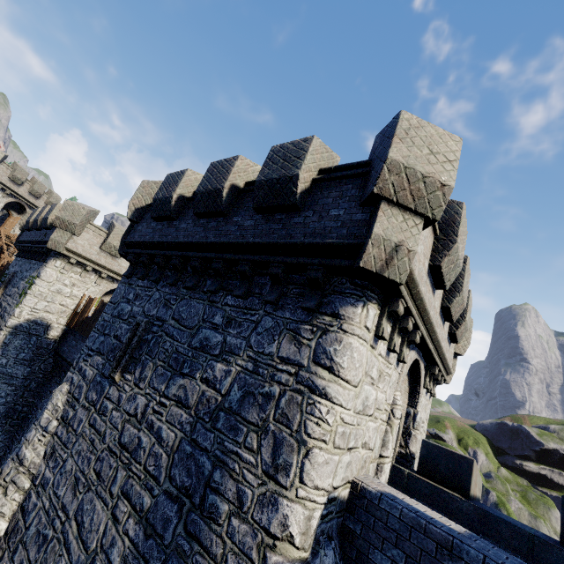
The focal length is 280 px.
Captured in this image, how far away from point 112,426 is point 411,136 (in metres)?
9.51

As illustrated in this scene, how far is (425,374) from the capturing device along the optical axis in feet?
33.0

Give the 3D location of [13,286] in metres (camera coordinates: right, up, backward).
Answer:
(-18.12, -0.33, -19.05)

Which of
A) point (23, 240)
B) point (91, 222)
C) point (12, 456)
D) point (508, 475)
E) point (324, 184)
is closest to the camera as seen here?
point (324, 184)

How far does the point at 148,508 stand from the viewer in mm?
5566

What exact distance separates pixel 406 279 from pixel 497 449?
7793 centimetres

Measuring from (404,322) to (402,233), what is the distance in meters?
2.31

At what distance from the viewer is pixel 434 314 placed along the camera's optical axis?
306 inches

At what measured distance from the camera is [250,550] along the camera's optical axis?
4281mm

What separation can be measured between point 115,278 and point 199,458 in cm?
1797

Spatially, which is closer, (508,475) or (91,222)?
(91,222)

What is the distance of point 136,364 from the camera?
25.9 ft

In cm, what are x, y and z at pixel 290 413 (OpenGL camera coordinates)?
(15, -229, -491)

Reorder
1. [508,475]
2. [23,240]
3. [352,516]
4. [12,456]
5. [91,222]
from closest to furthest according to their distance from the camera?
[352,516] → [12,456] → [91,222] → [23,240] → [508,475]

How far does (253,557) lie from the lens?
4.22 m

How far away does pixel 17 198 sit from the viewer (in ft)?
116

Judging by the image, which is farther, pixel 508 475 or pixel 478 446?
pixel 478 446

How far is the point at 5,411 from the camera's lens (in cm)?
1625

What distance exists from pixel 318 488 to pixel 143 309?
23.6 feet

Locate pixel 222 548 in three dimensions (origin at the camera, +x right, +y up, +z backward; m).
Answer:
(-0.95, -4.26, -4.50)

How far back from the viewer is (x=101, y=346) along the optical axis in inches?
368

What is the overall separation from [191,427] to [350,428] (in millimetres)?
3255

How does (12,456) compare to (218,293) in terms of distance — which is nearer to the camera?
(218,293)
